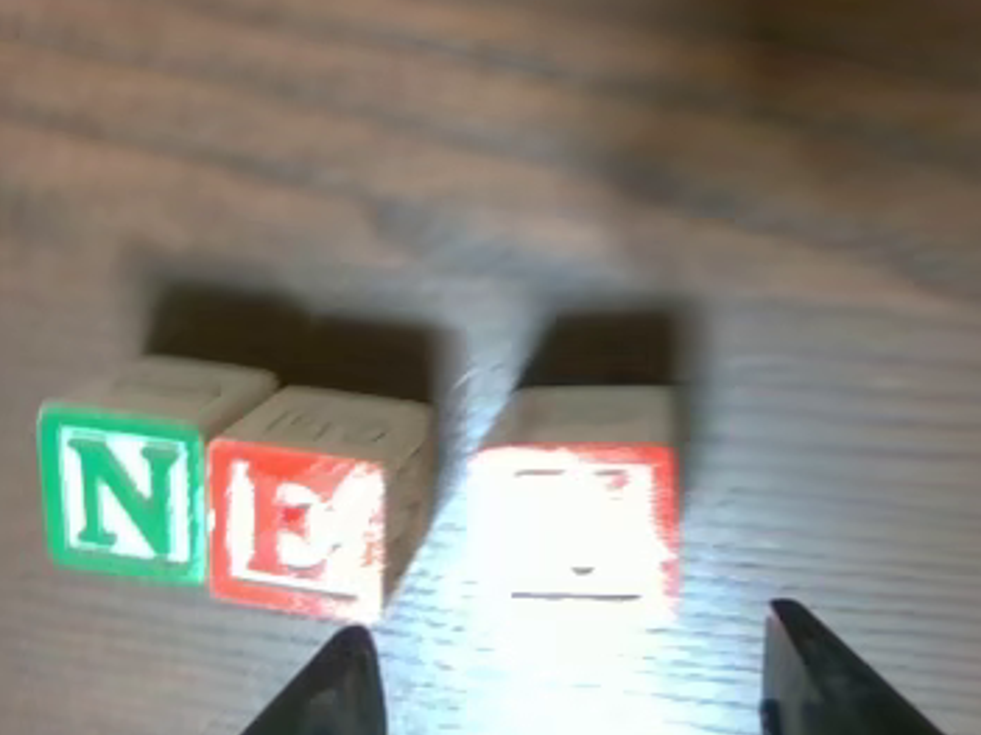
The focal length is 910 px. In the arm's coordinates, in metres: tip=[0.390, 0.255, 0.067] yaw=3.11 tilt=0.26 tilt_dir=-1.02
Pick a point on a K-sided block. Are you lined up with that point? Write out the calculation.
K-sided block: pixel (571, 470)
Spot straight below the gripper: (592, 521)
Error right in the picture ≈ -0.003 m
Error up in the picture ≈ 0.009 m
Picture right, in the arm's axes = (cos(yaw), sin(yaw)) = (cos(3.11), sin(3.11)) = (-1.000, 0.032)
Picture up, in the arm's axes = (-sin(yaw), cos(yaw)) = (-0.032, -1.000)
Move = error right * picture right + error up * picture up = -0.003 * (-1.000, 0.032) + 0.009 * (-0.032, -1.000) = (0.003, -0.009) m
Goal = tip + move = (0.390, 0.255) + (0.003, -0.009) = (0.393, 0.246) m
Distance to move = sqrt(0.003^2 + (-0.009)^2) = 0.009 m
Lined up (within 0.02 m)? 0.009 < 0.02, so yes
